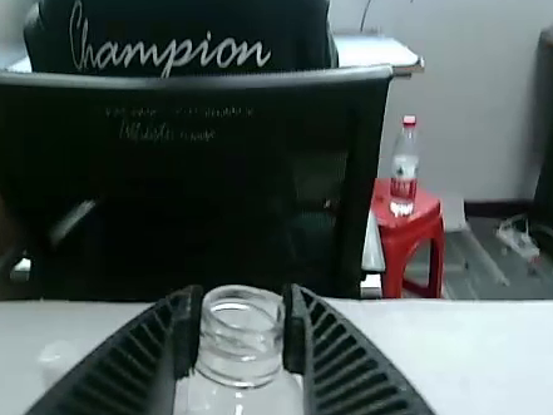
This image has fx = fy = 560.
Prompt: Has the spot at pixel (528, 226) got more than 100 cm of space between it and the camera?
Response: yes

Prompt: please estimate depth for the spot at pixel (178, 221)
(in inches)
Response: around 25.3 in

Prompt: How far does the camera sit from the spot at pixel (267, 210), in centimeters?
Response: around 62.7 cm

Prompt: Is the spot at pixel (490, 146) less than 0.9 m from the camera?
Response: no

